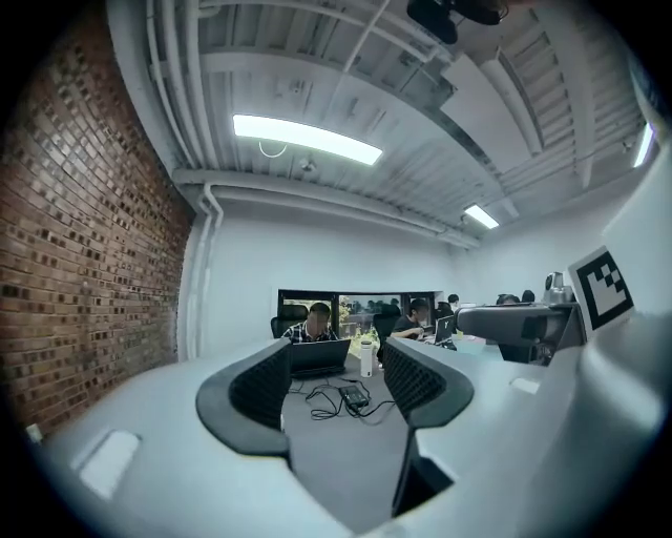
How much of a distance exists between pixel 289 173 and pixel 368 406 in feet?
8.395

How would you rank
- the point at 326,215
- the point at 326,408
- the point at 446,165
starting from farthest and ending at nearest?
the point at 326,215 → the point at 446,165 → the point at 326,408

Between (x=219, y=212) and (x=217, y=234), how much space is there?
0.364 m

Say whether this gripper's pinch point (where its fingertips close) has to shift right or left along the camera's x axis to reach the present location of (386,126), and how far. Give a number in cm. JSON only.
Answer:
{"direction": "right", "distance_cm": 49.7}

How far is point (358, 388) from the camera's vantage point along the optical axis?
672 millimetres

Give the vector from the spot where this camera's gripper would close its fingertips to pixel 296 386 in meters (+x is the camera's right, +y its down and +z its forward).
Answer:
(-0.230, 0.588, 0.566)

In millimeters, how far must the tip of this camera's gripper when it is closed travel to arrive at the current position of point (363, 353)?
886

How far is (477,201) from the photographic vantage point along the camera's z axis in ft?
7.821

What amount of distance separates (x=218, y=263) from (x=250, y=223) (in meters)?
0.715

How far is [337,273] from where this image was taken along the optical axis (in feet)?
8.161

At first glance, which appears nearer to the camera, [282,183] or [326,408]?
[326,408]

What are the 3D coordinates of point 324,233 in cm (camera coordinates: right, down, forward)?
(-23.6, -46.7, 252.5)

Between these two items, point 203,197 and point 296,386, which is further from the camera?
point 203,197

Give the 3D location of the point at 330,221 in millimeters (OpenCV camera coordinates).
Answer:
(-157, -699, 2605)

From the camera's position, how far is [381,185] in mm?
2306

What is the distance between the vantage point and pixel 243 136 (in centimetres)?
87.8

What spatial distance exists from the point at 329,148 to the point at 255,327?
2163mm

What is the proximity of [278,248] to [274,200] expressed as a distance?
70.3cm

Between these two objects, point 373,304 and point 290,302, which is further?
point 373,304

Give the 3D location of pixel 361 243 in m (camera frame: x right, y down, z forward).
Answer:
(0.397, -0.343, 2.773)

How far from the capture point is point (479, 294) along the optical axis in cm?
288.4

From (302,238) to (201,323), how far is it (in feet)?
5.818

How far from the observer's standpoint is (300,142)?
101.0 cm

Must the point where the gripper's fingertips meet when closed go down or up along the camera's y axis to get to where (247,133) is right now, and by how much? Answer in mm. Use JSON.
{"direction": "up", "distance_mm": 999}

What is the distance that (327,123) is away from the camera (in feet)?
4.331

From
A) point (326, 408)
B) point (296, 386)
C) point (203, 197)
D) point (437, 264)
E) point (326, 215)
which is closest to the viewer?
point (326, 408)

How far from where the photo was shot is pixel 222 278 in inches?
69.93
